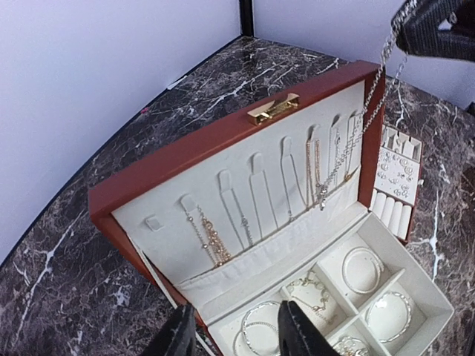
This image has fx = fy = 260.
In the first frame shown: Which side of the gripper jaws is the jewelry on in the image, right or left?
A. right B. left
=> A
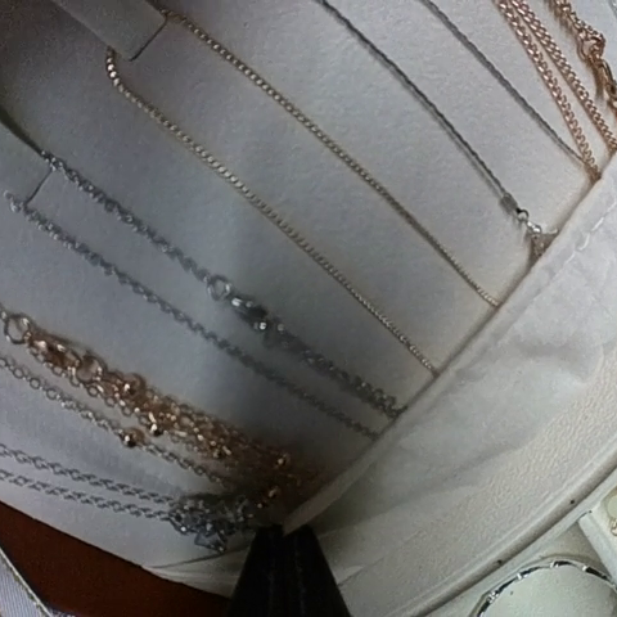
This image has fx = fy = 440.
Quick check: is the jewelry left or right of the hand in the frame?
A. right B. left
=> B
